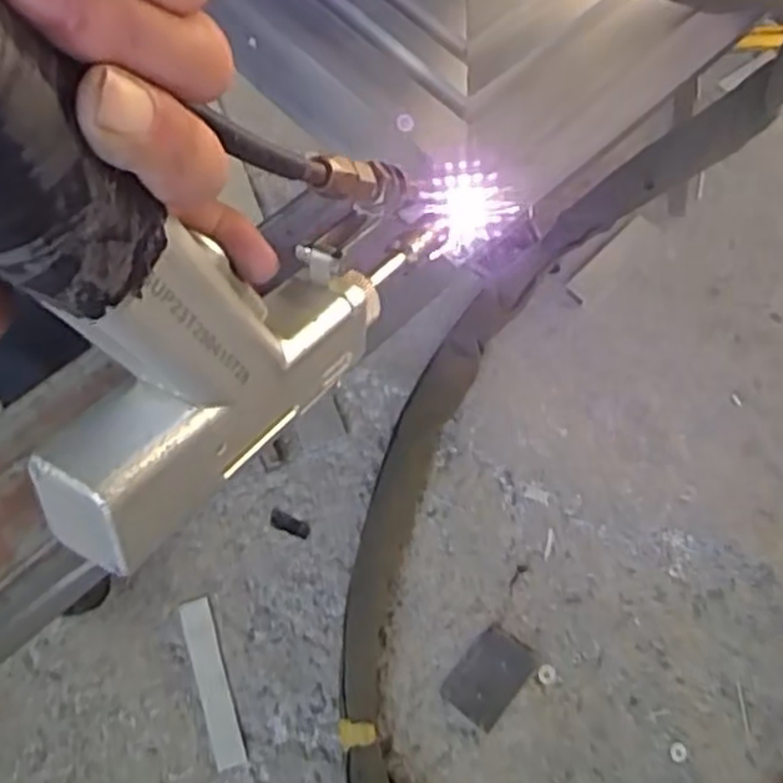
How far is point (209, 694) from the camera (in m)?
0.775
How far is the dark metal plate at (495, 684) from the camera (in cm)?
78.5
